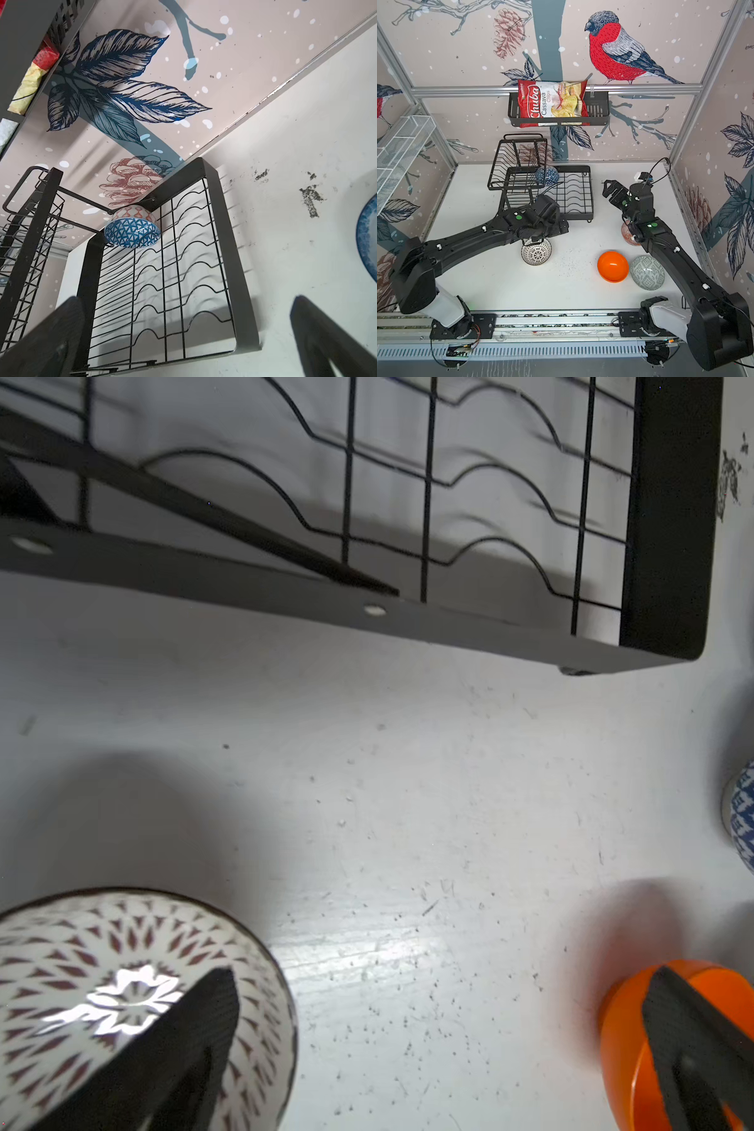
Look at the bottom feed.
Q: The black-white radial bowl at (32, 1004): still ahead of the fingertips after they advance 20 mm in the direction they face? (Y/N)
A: Y
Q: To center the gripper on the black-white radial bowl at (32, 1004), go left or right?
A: left
